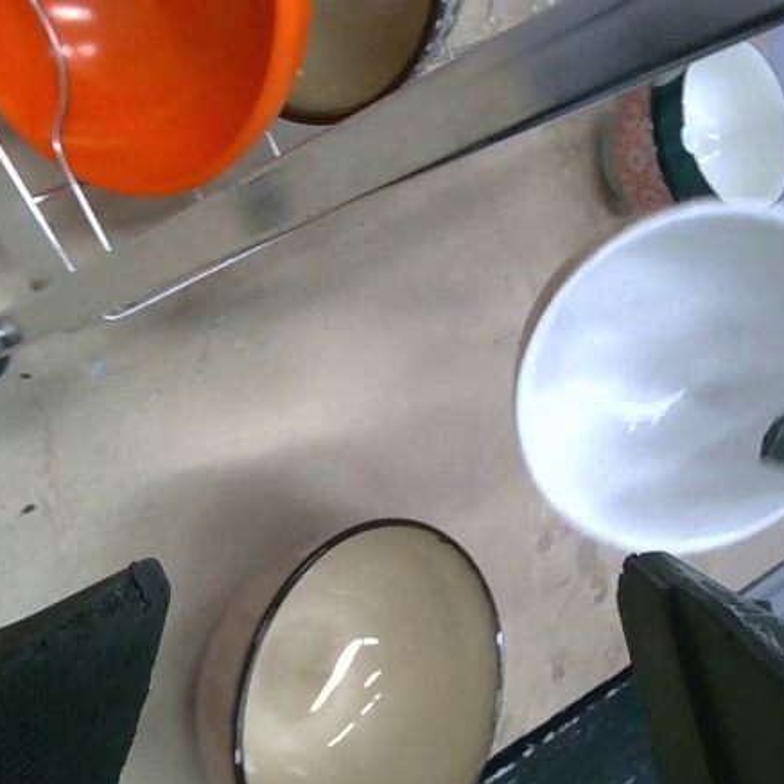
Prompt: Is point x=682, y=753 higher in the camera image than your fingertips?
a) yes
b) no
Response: b

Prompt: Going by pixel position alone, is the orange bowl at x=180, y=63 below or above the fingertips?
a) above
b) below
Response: a

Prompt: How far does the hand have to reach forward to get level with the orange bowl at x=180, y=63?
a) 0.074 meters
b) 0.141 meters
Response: b

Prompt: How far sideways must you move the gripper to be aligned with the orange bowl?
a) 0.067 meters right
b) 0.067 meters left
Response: b

